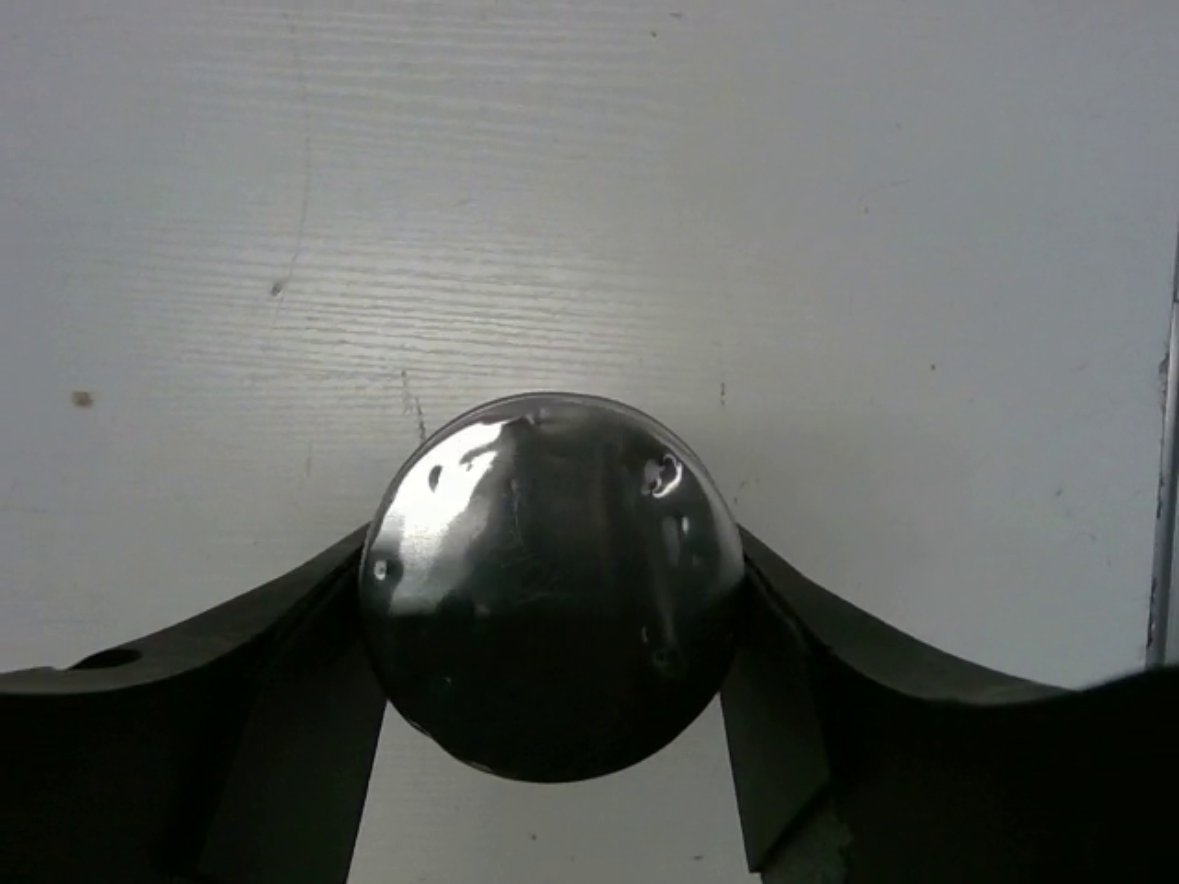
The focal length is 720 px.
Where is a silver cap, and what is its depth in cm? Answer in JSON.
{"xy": [535, 525], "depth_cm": 10.5}
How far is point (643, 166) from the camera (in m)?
0.246
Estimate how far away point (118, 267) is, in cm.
23.3
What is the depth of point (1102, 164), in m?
0.261
